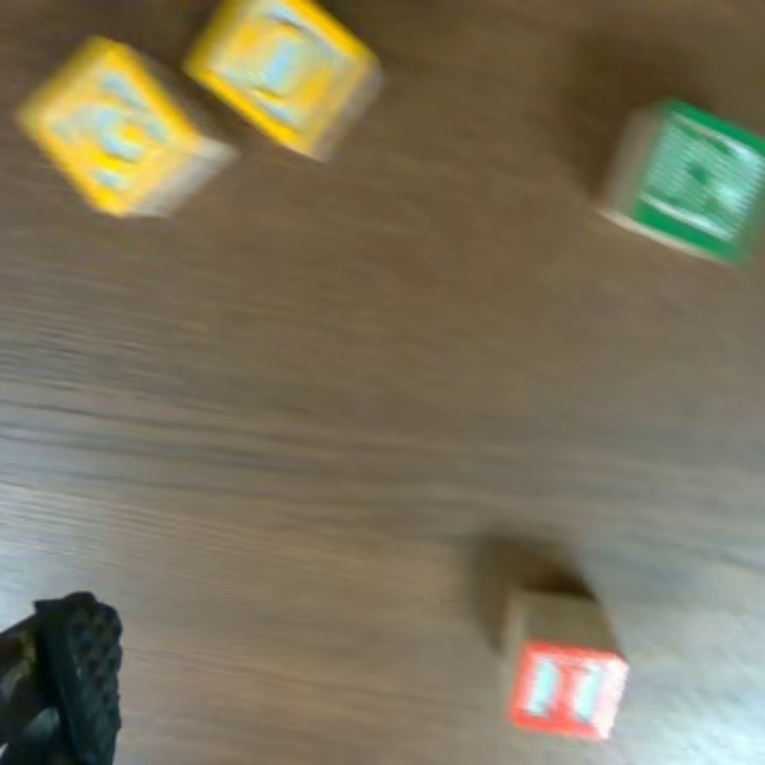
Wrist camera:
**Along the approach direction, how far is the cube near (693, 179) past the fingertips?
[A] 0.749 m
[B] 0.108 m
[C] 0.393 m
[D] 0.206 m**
[B]

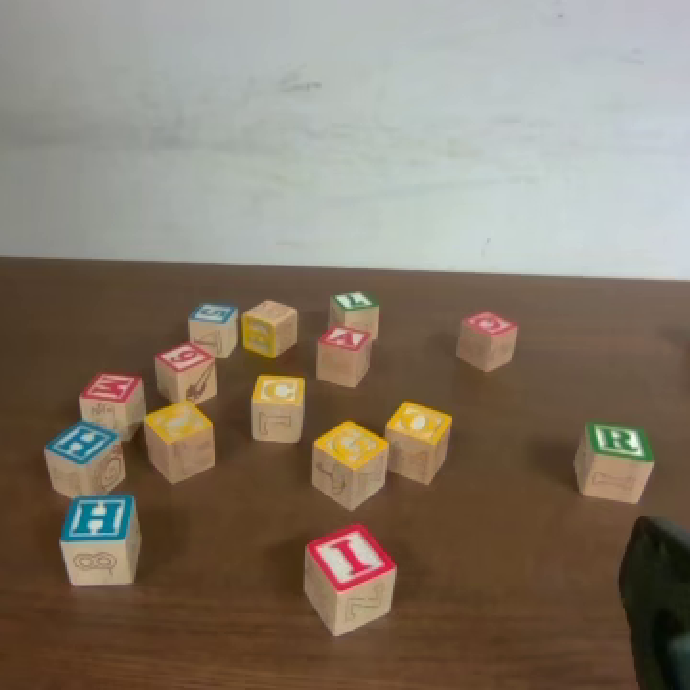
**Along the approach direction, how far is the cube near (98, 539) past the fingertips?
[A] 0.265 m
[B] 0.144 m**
[B]

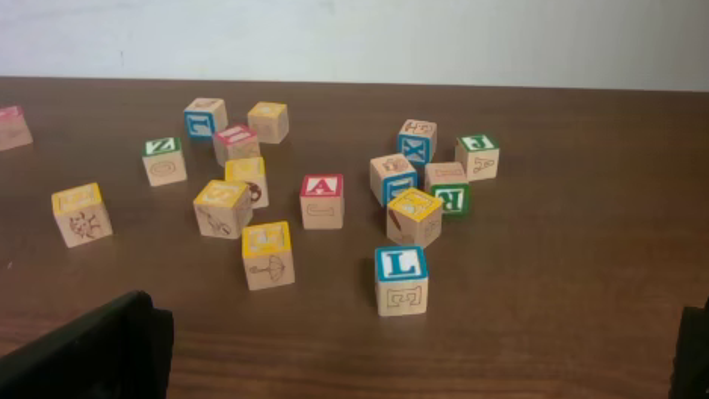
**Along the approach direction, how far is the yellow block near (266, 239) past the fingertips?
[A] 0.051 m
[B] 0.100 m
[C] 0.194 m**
[C]

